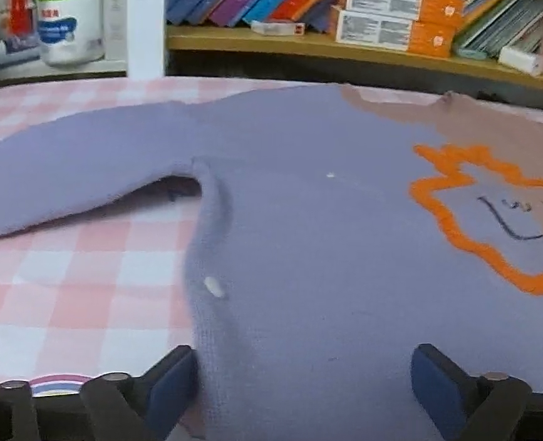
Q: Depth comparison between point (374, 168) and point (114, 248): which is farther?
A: point (374, 168)
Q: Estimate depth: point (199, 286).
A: 18.2 centimeters
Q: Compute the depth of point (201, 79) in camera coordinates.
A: 47.5 centimeters
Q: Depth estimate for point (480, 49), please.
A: 56.9 centimeters
